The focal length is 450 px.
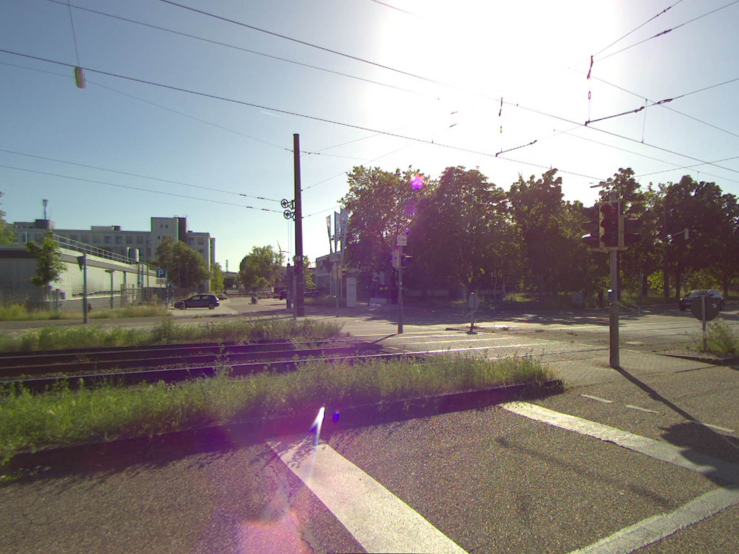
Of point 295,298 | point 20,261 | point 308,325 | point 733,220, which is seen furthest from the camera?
point 733,220

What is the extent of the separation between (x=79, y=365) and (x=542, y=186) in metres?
39.2

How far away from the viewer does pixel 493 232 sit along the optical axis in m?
40.5

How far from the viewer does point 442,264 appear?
43.4 meters

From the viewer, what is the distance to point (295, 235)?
2885 centimetres

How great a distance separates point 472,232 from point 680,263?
3101cm

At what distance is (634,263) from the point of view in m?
48.8

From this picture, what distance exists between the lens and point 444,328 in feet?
54.5

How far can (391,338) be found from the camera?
12645 mm

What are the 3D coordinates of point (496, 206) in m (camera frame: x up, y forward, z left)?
(5.93, 39.26, -11.05)

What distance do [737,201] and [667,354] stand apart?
6419 cm

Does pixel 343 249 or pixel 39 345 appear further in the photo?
pixel 343 249

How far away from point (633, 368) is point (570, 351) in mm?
2037

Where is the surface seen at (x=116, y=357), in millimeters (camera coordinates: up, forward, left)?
(-1663, 9997, 5466)

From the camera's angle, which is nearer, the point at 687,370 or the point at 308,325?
the point at 687,370

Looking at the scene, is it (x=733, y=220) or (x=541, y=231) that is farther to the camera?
(x=733, y=220)

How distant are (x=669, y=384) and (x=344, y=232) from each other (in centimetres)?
4382

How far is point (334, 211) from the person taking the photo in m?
51.1

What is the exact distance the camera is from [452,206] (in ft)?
133

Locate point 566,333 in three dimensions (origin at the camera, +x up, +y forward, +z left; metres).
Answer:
(-1.75, 14.48, -6.34)

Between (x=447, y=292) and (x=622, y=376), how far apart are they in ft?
165

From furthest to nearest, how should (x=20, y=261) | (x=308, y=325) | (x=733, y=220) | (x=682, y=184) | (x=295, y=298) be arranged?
(x=733, y=220), (x=682, y=184), (x=20, y=261), (x=295, y=298), (x=308, y=325)

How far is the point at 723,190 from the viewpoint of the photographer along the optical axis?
58.6m
